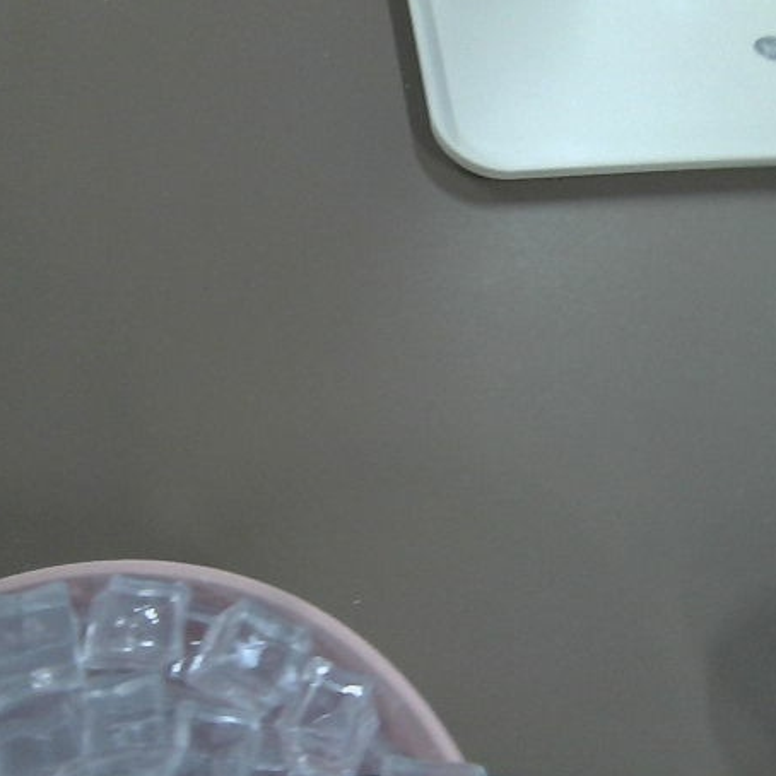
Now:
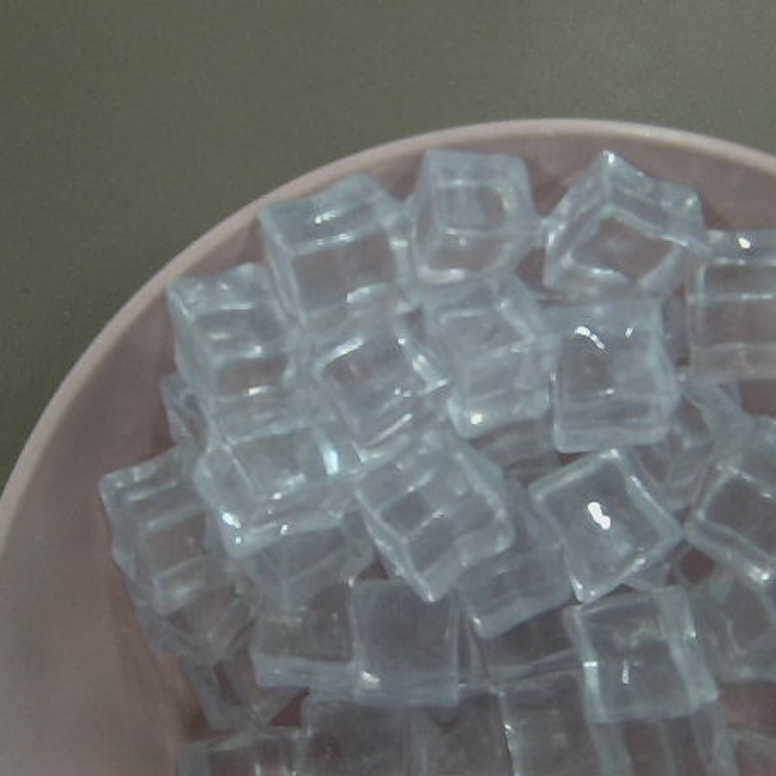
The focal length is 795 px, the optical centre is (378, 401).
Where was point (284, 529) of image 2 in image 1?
out of view
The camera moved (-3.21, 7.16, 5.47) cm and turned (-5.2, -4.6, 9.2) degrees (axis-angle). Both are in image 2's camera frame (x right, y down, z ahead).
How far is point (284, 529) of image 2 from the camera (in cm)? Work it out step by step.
Match in image 1: out of view, so can't triangulate
Estimated depth ≈ 14.3 cm
